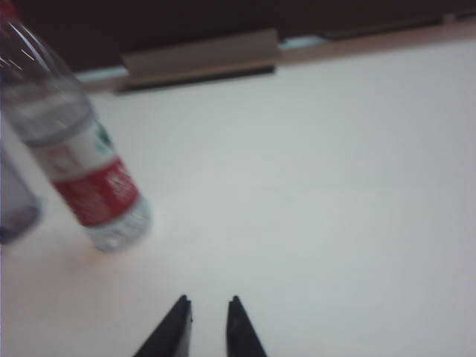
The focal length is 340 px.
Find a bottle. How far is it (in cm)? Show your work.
Pixel: (77, 160)
Endpoints: (30, 151), (93, 109)
Apparent span = √((93 - 30)² + (151 - 109)²) = 76 px
Physical span ≈ 6.0 cm
Distance from the camera = focal length · physical span / apparent span = 340 · 6.0 / 76 = 26.8 cm
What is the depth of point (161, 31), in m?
0.733
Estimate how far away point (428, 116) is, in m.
0.402
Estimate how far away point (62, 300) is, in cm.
30.3
